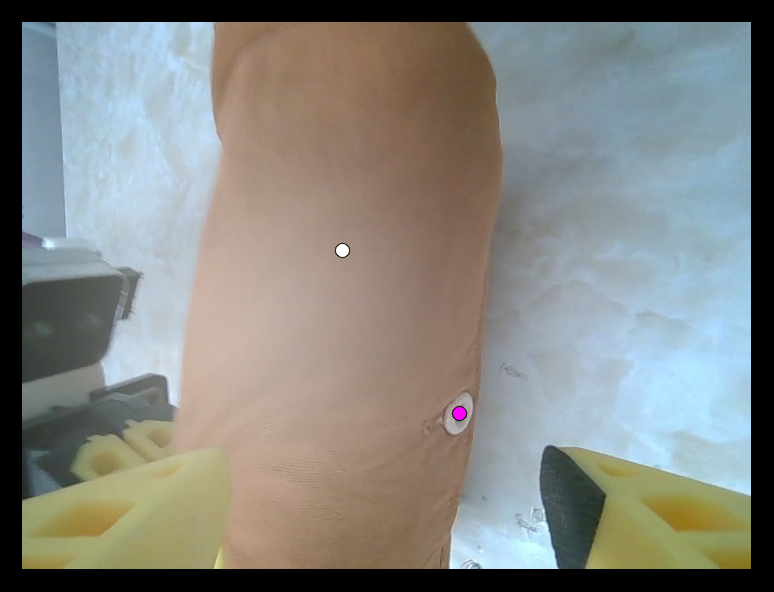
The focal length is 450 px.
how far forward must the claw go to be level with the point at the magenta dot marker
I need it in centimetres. 5.0
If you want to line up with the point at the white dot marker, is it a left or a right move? left
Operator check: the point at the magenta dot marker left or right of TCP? right
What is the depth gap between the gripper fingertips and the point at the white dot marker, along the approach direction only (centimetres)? 4.6
